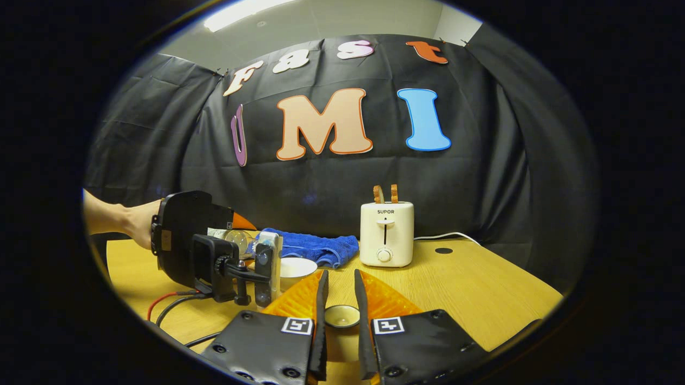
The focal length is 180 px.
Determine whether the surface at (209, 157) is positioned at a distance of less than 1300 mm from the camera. yes
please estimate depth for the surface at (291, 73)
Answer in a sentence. The distance from the camera to the surface at (291, 73) is 646 mm.
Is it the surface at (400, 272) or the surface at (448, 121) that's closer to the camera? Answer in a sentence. Of the surface at (448, 121) and the surface at (400, 272), the one nearer the lens is the surface at (400, 272).
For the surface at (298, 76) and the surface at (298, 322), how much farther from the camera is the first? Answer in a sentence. Measured from the camera, the surface at (298, 76) sits behind the surface at (298, 322) by 578 mm.
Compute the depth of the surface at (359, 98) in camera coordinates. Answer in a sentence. The depth of the surface at (359, 98) is 576 mm.
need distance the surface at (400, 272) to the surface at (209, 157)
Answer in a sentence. A string stretched from the surface at (400, 272) to the surface at (209, 157) would measure 1149 mm.
